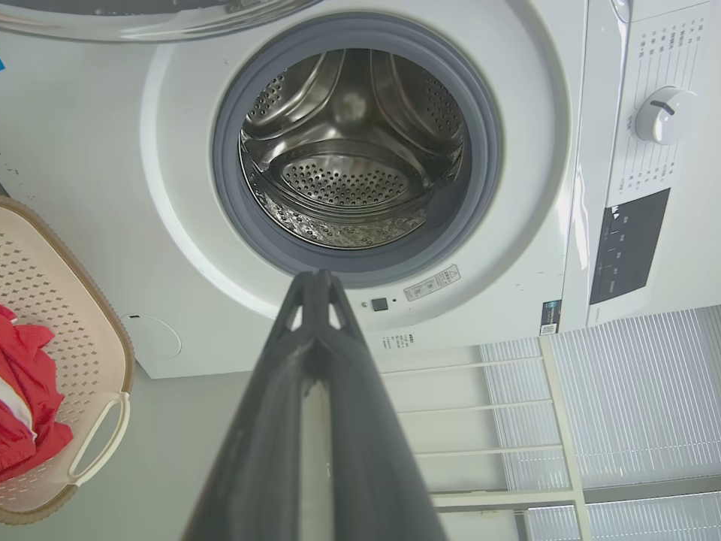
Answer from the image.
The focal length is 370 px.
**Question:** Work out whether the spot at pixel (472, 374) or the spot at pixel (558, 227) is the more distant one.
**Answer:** The spot at pixel (472, 374).

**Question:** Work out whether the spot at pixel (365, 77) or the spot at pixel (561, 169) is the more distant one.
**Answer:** The spot at pixel (365, 77).

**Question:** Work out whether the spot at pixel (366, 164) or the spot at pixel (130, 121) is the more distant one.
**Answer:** The spot at pixel (366, 164).

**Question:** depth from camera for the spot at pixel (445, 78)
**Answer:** Roughly 38.9 centimeters.

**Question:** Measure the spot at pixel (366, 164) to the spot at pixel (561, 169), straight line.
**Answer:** Roughly 46.0 centimeters.

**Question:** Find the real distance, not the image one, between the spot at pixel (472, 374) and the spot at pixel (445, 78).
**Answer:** Roughly 168.2 centimeters.

